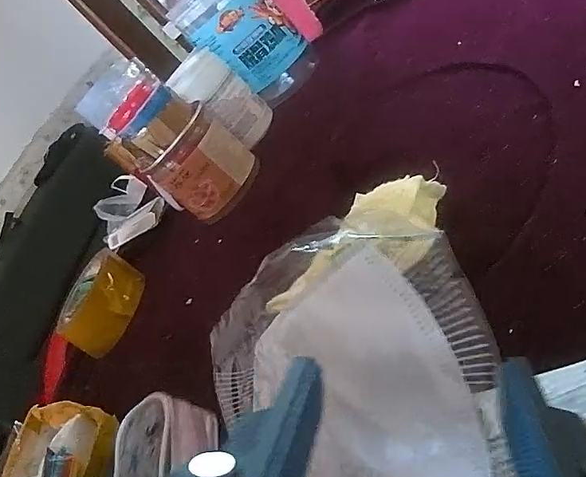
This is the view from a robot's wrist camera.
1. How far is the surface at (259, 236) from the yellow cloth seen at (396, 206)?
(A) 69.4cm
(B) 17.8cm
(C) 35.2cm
B
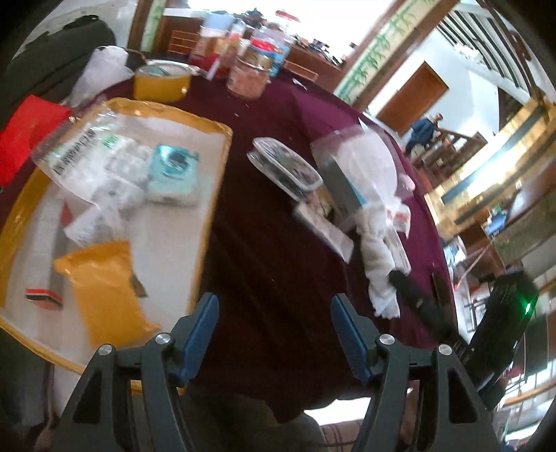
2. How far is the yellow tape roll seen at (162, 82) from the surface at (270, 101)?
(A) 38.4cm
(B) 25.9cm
B
